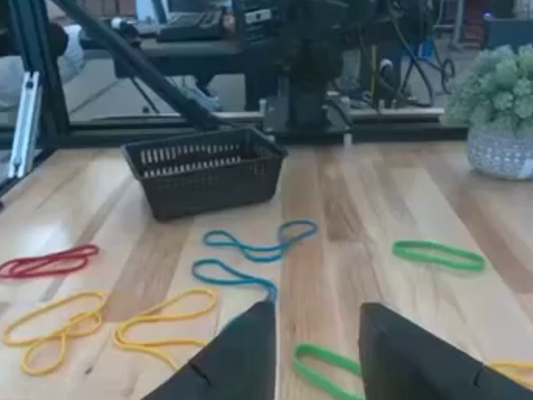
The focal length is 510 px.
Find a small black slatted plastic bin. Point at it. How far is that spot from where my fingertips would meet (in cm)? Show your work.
Where the fingertips would meet: pixel (320, 320), depth ~ 10.9 cm
Small black slatted plastic bin: pixel (204, 173), depth ~ 49.2 cm
Ahead = object depth - fingertip depth = 49.2 - 10.9 = 38.3 cm
Right of the fingertips ~ -7.6 cm
Down from the fingertips ~ -7.8 cm
Straight-line distance = sqrt(ahead**2 + right**2 + down**2) = sqrt(38.3**2 + (-7.6)**2 + (-7.8)**2) = 39.8 cm
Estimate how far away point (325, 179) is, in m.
0.59
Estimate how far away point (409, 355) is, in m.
0.08
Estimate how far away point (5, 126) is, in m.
0.77
